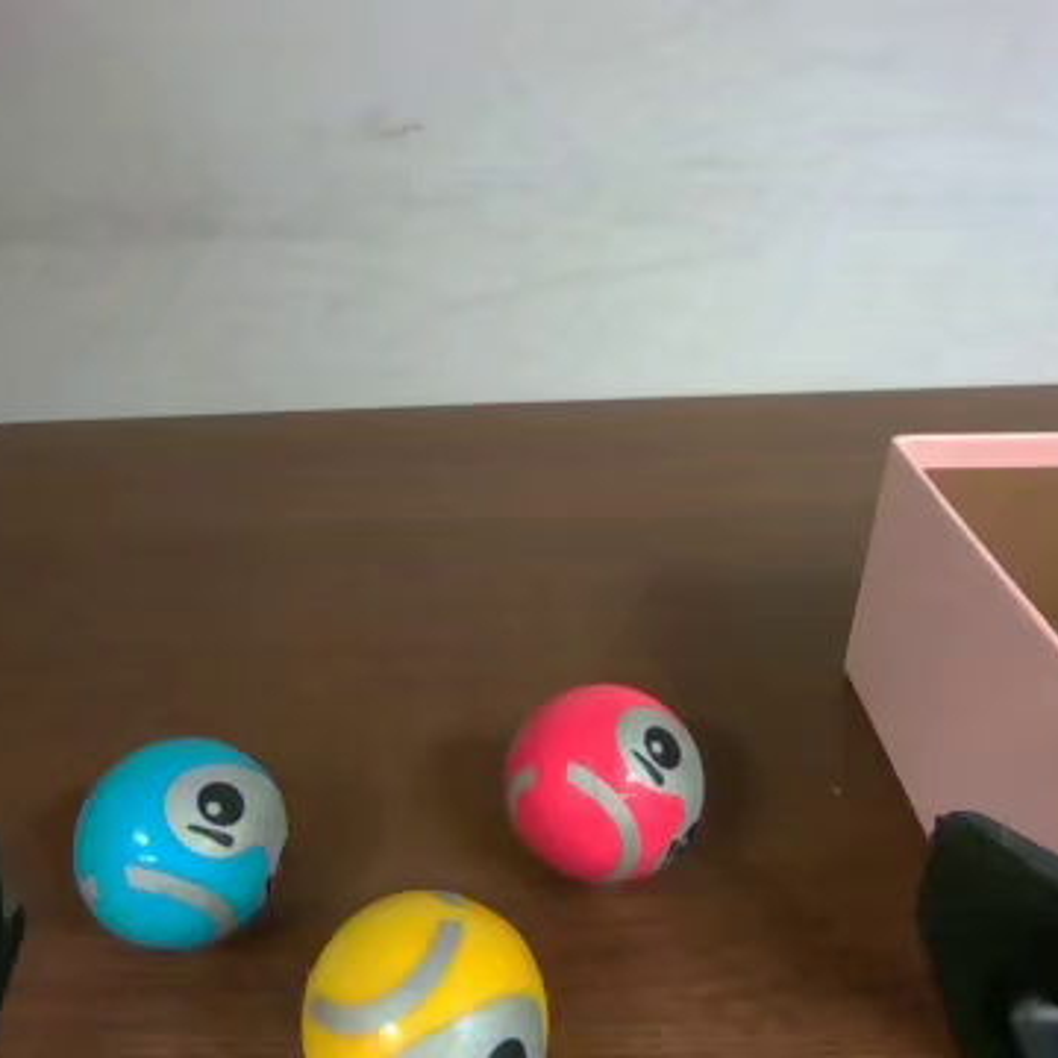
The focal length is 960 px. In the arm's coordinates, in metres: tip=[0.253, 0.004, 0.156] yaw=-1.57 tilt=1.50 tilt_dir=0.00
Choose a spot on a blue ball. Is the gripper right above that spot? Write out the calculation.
Blue ball: pixel (183, 827)
Going straight down, the gripper lands: below the picture
Gap right in the picture ~ -0.079 m
Gap up in the picture ~ 0.113 m
Picture right, in the arm's axes = (cos(yaw), sin(yaw)) = (cos(-1.57), sin(-1.57)) = (0.001, -1.000)
Picture up, in the arm's axes = (-sin(yaw), cos(yaw)) = (1.000, 0.001)
Move = gap right * picture right + gap up * picture up = -0.079 * (0.001, -1.000) + 0.113 * (1.000, 0.001) = (0.113, 0.079) m
Goal = tip + move = (0.253, 0.004) + (0.113, 0.079) = (0.366, 0.083) m
Length of the move = sqrt(0.113**2 + 0.079**2) = 0.138 m
Lined up (within 0.02 m)? 0.138 >= 0.02, so no
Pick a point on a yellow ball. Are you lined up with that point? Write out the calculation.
Yellow ball: pixel (424, 988)
Going straight down, the gripper lands: below the picture
Gap right in the picture ~ -0.014 m
Gap up in the picture ~ 0.065 m
Picture right, in the arm's axes = (cos(yaw), sin(yaw)) = (cos(-1.57), sin(-1.57)) = (0.001, -1.000)
Picture up, in the arm's axes = (-sin(yaw), cos(yaw)) = (1.000, 0.001)
Move = gap right * picture right + gap up * picture up = -0.014 * (0.001, -1.000) + 0.065 * (1.000, 0.001) = (0.065, 0.014) m
Goal = tip + move = (0.253, 0.004) + (0.065, 0.014) = (0.318, 0.018) m
Length of the move = sqrt(0.065**2 + 0.014**2) = 0.066 m
Lined up (within 0.02 m)? 0.066 >= 0.02, so no
